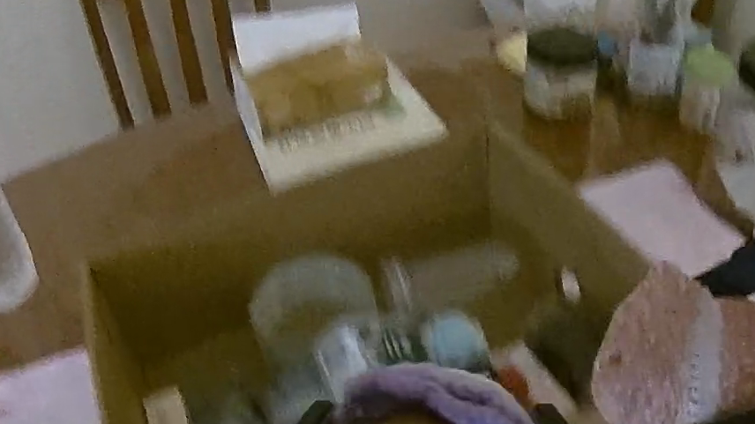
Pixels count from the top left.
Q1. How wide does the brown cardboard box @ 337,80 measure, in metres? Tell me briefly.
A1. The true width of the brown cardboard box @ 337,80 is 0.065m.

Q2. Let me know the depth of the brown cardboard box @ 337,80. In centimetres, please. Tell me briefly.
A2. In this image, the depth of the brown cardboard box @ 337,80 is roughly 57.8cm.

